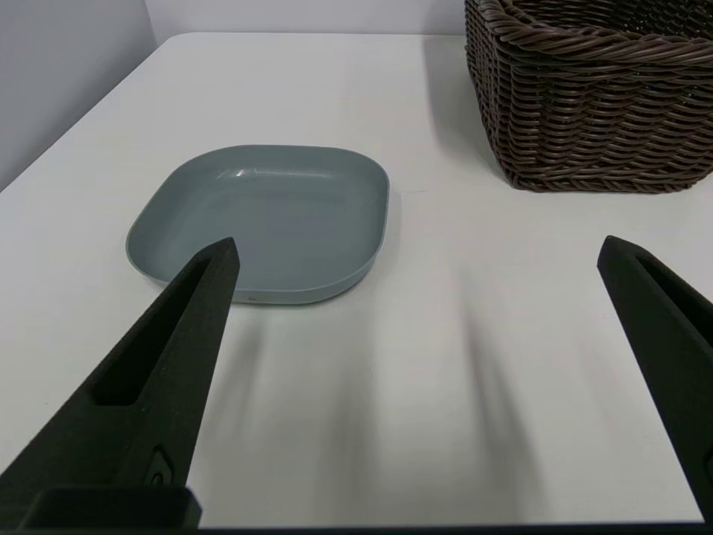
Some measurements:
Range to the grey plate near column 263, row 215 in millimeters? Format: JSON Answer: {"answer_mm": 308}
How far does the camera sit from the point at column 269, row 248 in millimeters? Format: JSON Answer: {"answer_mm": 284}
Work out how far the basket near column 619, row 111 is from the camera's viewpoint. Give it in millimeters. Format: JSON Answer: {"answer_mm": 268}
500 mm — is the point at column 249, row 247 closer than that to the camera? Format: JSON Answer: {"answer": true}
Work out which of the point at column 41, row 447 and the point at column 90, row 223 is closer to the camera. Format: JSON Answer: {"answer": "point at column 41, row 447"}
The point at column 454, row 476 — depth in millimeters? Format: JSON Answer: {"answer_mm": 179}
